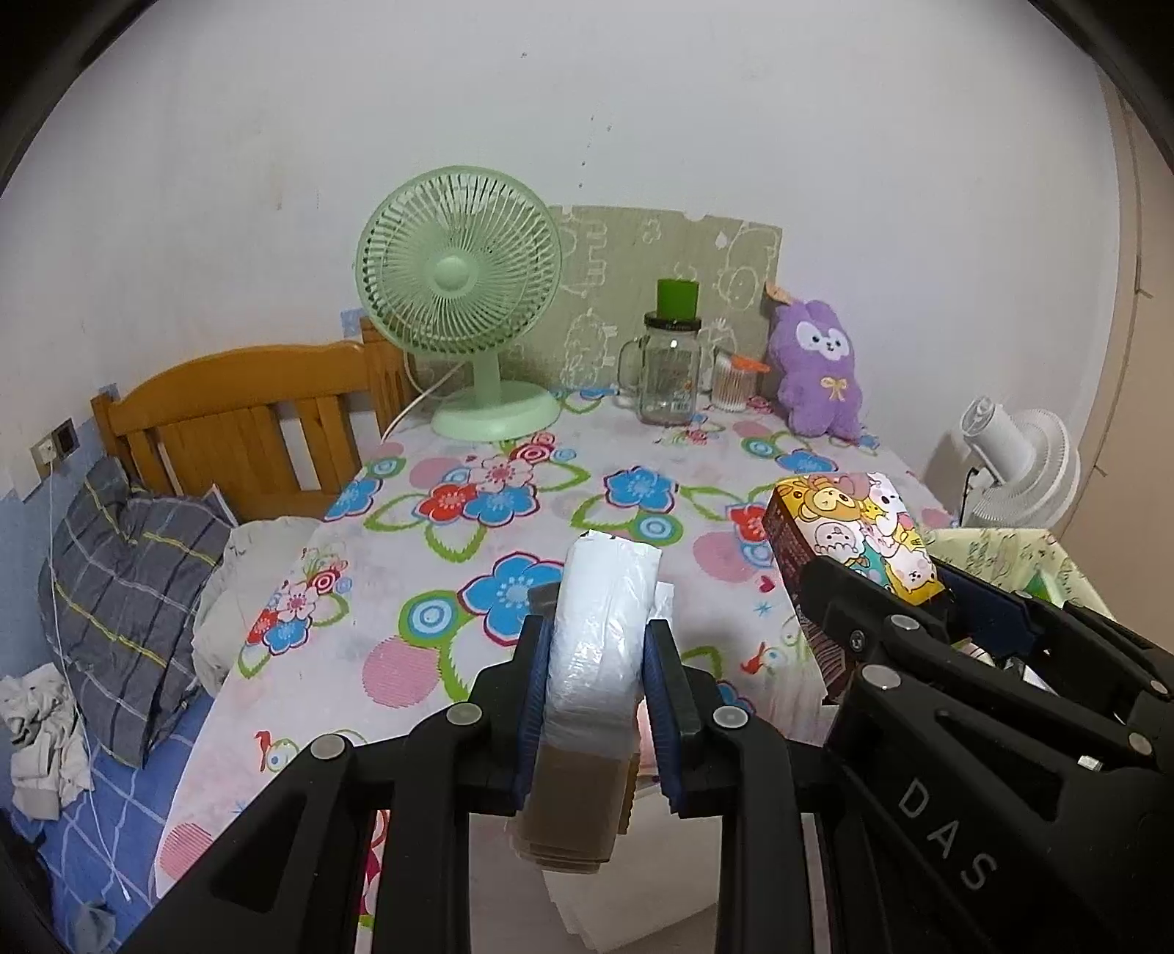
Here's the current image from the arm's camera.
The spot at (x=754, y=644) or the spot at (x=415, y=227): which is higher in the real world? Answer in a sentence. The one that's higher is the spot at (x=415, y=227).
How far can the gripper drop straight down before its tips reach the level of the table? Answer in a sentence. To bring its tips level with the table, the hand must descend 5.4 inches.
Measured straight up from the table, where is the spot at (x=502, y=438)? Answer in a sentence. The spot at (x=502, y=438) is 0.0 inches above the table.
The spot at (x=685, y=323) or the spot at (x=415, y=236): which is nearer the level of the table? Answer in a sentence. The one that's lower is the spot at (x=685, y=323).
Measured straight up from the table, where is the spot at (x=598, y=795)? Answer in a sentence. Relative to the table, the height of the spot at (x=598, y=795) is 5.3 inches.
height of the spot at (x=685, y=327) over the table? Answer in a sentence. Relative to the table, the height of the spot at (x=685, y=327) is 5.2 inches.
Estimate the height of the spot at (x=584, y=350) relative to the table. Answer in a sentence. The spot at (x=584, y=350) is 2.3 inches above the table.
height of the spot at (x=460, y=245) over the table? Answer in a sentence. The spot at (x=460, y=245) is 9.3 inches above the table.
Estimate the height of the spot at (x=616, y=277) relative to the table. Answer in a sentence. Measured up from the table, the spot at (x=616, y=277) is at 6.9 inches.
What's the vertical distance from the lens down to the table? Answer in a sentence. The camera is 9.5 inches above the table.
